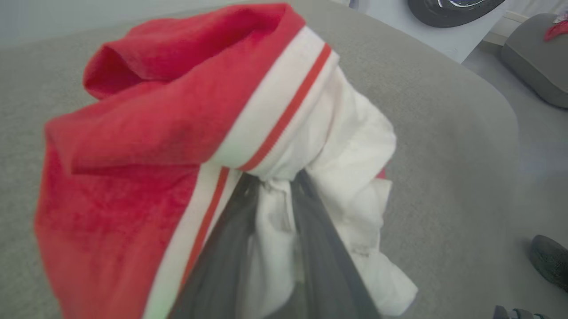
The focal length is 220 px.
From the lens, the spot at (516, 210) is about 20 centimeters away.
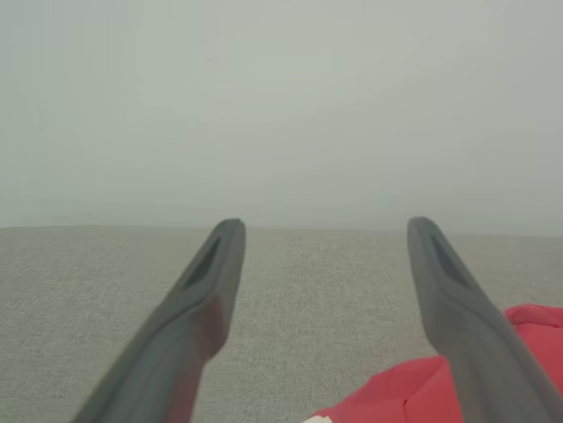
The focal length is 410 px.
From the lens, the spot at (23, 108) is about 64 centimeters away.
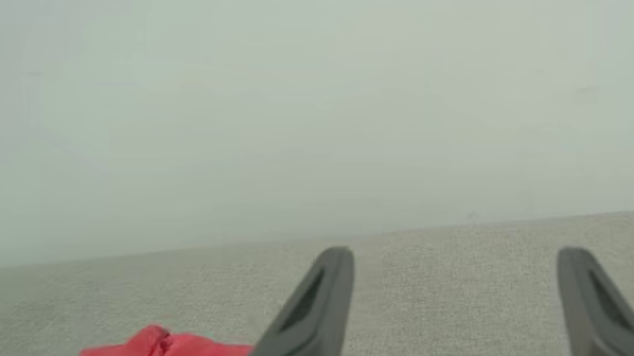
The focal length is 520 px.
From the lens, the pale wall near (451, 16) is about 58 centimeters away.
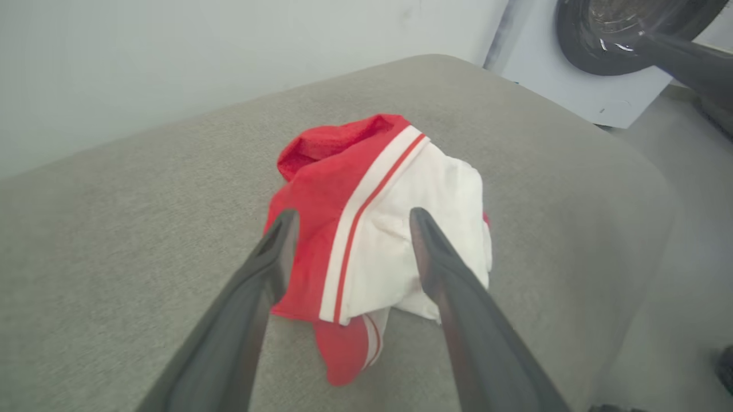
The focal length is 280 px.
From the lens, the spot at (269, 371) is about 18 centimeters away.
